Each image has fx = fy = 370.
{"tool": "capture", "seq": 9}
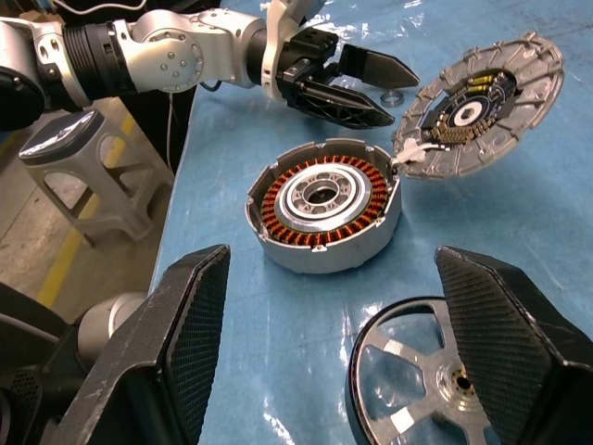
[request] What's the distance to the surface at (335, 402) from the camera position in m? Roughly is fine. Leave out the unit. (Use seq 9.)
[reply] 0.18
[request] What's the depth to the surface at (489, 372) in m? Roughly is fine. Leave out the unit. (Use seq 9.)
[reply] 0.08
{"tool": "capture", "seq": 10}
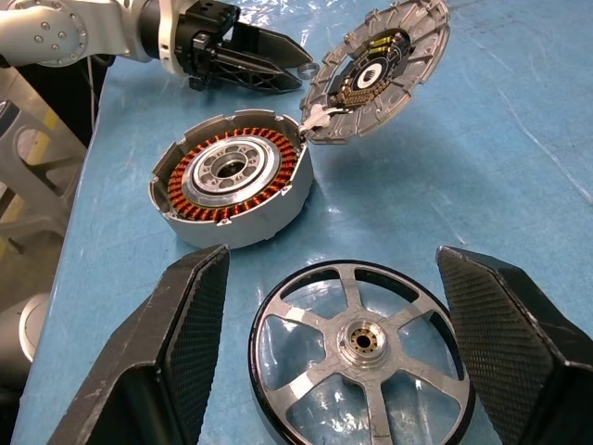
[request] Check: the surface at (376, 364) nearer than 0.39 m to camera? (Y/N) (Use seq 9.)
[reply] Y.
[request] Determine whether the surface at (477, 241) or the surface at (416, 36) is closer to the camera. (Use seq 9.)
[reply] surface at (477, 241)
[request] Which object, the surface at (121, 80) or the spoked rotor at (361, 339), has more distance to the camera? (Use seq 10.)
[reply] surface at (121, 80)
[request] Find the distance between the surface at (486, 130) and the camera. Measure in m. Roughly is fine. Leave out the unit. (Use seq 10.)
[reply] 0.23
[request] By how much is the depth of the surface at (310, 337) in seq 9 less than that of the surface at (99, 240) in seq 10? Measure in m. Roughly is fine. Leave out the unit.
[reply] 0.05
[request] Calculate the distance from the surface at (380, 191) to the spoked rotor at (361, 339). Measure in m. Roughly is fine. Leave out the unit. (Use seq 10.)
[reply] 0.10
